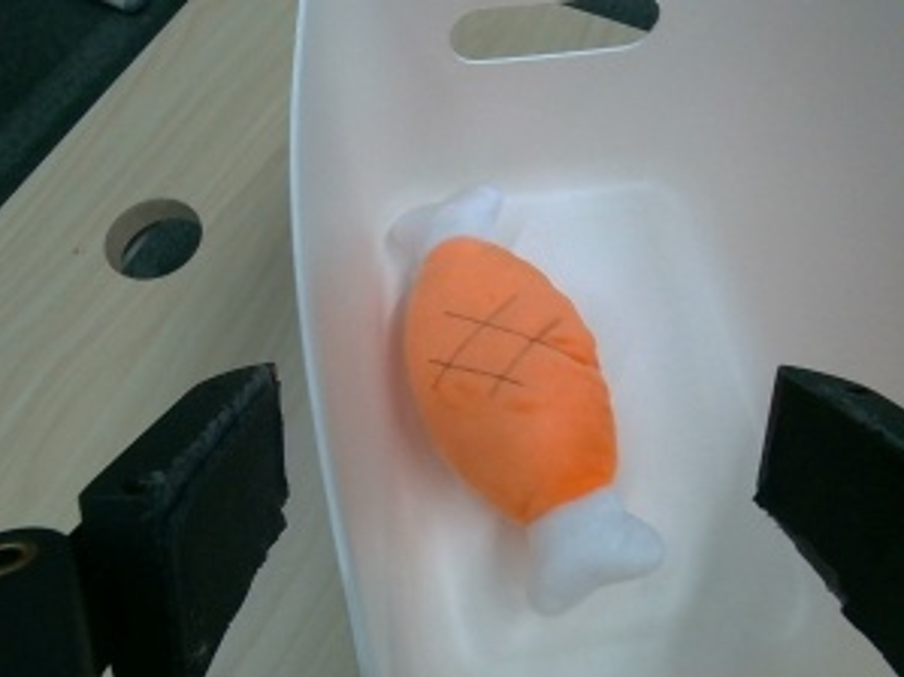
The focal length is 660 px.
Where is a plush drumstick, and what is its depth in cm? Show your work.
Location: (506, 382)
Endpoints: (431, 437), (596, 363)
Size in pixels = √((596 − 431)² + (437 − 363)²) = 181 px
True size ≈ 6.9 cm
Depth = focal length × true size ÷ size in pixels = 660 × 6.9 ÷ 181 = 25.2 cm
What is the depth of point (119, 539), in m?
0.064
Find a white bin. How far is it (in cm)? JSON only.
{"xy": [784, 207], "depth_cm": 27.0}
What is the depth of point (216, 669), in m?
0.256
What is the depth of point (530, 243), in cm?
32.2
